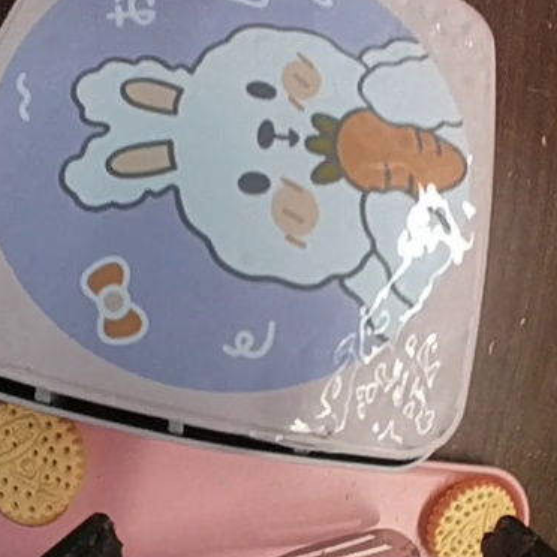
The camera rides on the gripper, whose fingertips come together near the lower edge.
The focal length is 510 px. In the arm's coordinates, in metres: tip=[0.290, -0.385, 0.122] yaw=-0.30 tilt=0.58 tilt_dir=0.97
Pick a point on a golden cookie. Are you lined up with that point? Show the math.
Golden cookie: pixel (26, 451)
Spot straight below the gripper: (251, 448)
Offset right in the picture ≈ -0.089 m
Offset up in the picture ≈ 0.000 m
Picture right, in the arm's axes = (cos(yaw), sin(yaw)) = (cos(-0.30), sin(-0.30)) = (0.955, -0.296)
Picture up, in the arm's axes = (-sin(yaw), cos(yaw)) = (0.296, 0.955)
Move = offset right · picture right + offset up · picture up = -0.089 · (0.955, -0.296) + 0.000 · (0.296, 0.955) = (-0.085, 0.026) m
Target = tip + move = (0.290, -0.385) + (-0.085, 0.026) = (0.205, -0.359) m
Distance to move = √((-0.085)² + 0.026²) = 0.089 m
Lined up (within 0.02 m)? 0.089 ≥ 0.02, so no
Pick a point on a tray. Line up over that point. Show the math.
Tray: pixel (192, 511)
Spot straight below the gripper: (251, 448)
Offset right in the picture ≈ -0.025 m
Offset up in the picture ≈ -0.028 m
Picture right, in the arm's axes = (cos(yaw), sin(yaw)) = (cos(-0.30), sin(-0.30)) = (0.955, -0.296)
Picture up, in the arm's axes = (-sin(yaw), cos(yaw)) = (0.296, 0.955)
Move = offset right · picture right + offset up · picture up = -0.025 · (0.955, -0.296) + (-0.028) · (0.296, 0.955) = (-0.032, -0.019) m
Target = tip + move = (0.290, -0.385) + (-0.032, -0.019) = (0.258, -0.404) m
Distance to move = √((-0.032)² + (-0.019)²) = 0.037 m
Lined up before the move (within 0.02 m)? 0.037 ≥ 0.02, so no
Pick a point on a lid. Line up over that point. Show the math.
Lid: pixel (205, 213)
Spot straight below the gripper: (251, 448)
Offset right in the picture ≈ -0.021 m
Offset up in the picture ≈ 0.080 m
Picture right, in the arm's axes = (cos(yaw), sin(yaw)) = (cos(-0.30), sin(-0.30)) = (0.955, -0.296)
Picture up, in the arm's axes = (-sin(yaw), cos(yaw)) = (0.296, 0.955)
Move = offset right · picture right + offset up · picture up = -0.021 · (0.955, -0.296) + 0.080 · (0.296, 0.955) = (0.004, 0.083) m
Target = tip + move = (0.290, -0.385) + (0.004, 0.083) = (0.294, -0.302) m
Distance to move = √(0.004² + 0.083²) = 0.083 m
Lined up before the move (within 0.02 m)? 0.083 ≥ 0.02, so no
